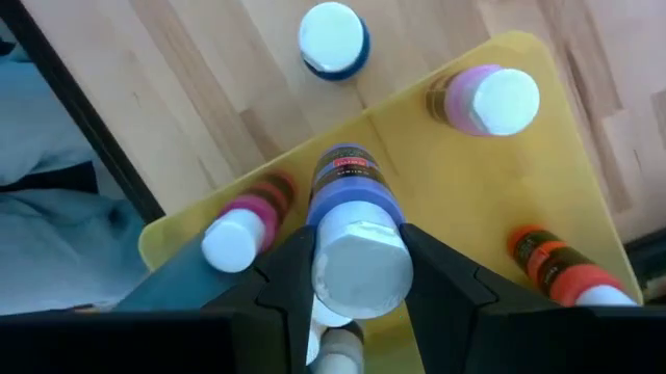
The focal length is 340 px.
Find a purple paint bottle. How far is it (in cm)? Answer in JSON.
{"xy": [361, 264], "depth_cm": 8.9}
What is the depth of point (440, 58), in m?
0.227
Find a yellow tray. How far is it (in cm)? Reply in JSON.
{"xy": [477, 186], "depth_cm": 24.8}
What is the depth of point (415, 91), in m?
0.235
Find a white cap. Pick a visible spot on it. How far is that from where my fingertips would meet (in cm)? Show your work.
Where the fingertips would meet: pixel (363, 241), depth ≈ 10.9 cm
White cap: pixel (232, 242), depth ≈ 16.4 cm
Ahead = object depth - fingertip depth = 16.4 - 10.9 = 5.5 cm
Right of the fingertips ≈ -5.8 cm
Down from the fingertips ≈ 1.0 cm
Distance = sqrt(ahead^2 + right^2 + down^2) = sqrt(5.5^2 + (-5.8)^2 + 1.0^2) = 8.1 cm
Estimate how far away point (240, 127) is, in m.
0.252
